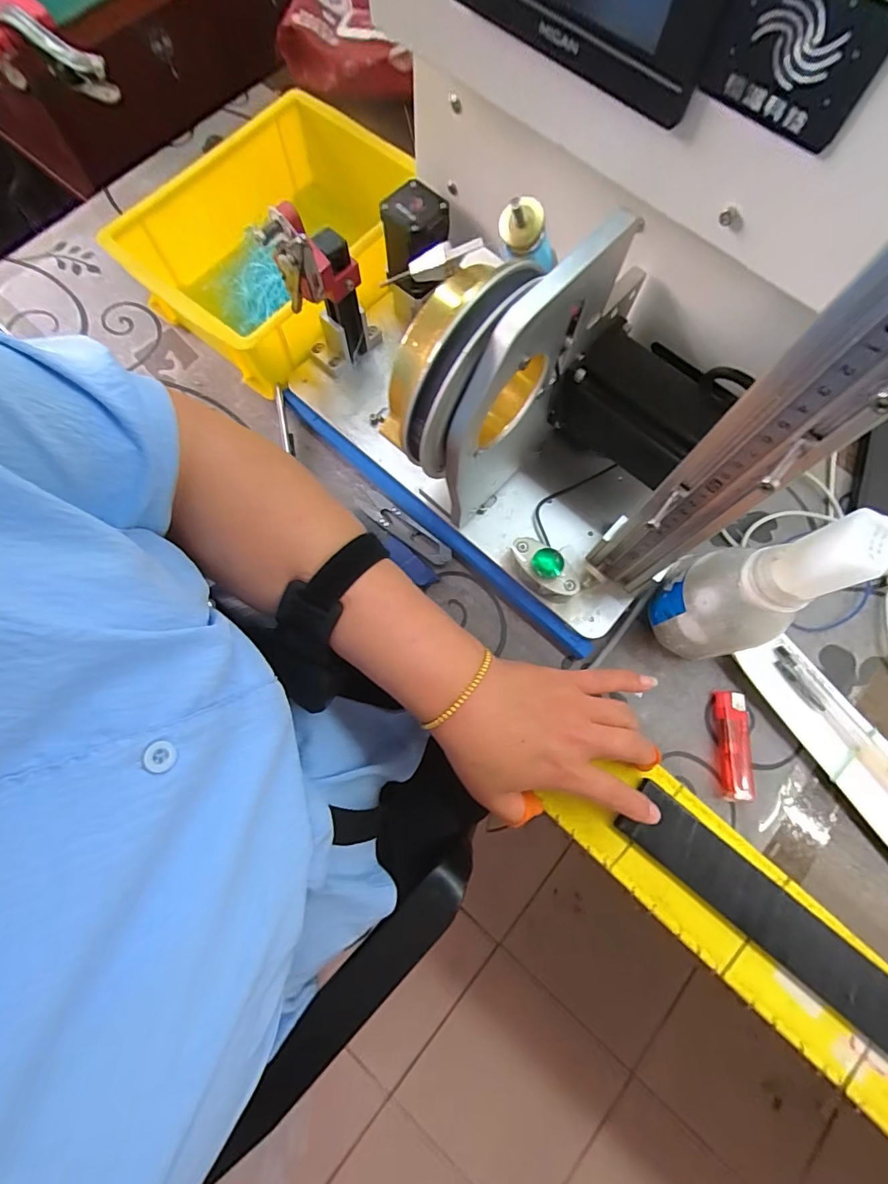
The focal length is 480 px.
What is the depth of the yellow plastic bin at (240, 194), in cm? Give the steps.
Edges: (170, 323), (377, 136)
True size ≈ 26.8 cm
Size in the image = √((377 - 170)² + (323 - 136)²) = 279 px
Distance = focal length × true size / size in the image = 480 × 26.8 / 279 = 46.1 cm
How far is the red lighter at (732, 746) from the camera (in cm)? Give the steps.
Edges: (727, 691), (737, 801)
True size ≈ 8.4 cm
Size in the image = √((737 - 727)² + (801 - 691)²) = 110 px
Distance = focal length × true size / size in the image = 480 × 8.4 / 110 = 36.7 cm
